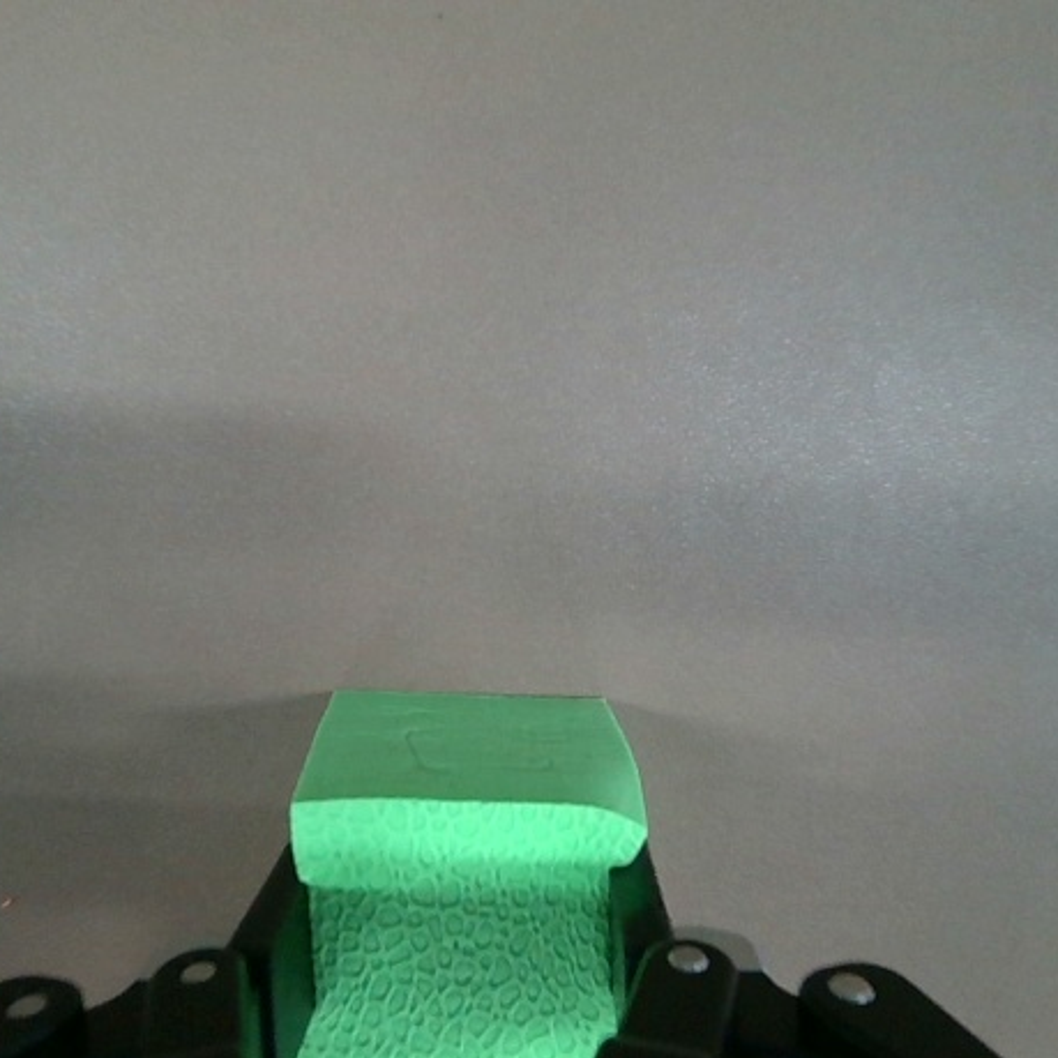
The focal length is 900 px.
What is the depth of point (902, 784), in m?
0.211
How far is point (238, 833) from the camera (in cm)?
19.9
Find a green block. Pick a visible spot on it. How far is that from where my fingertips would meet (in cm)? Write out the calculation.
Where the fingertips would meet: pixel (465, 881), depth: about 16.4 cm
Green block: pixel (464, 824), depth: about 13.6 cm
Forward = object depth - fingertip depth = 13.6 - 16.4 = -2.8 cm
Right of the fingertips: about 0.2 cm
Down from the fingertips: about -1.9 cm
Total distance = sqrt(forward^2 + right^2 + down^2) = sqrt((-2.8)^2 + 0.2^2 + (-1.9)^2) = 3.4 cm
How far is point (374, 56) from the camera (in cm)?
18.1
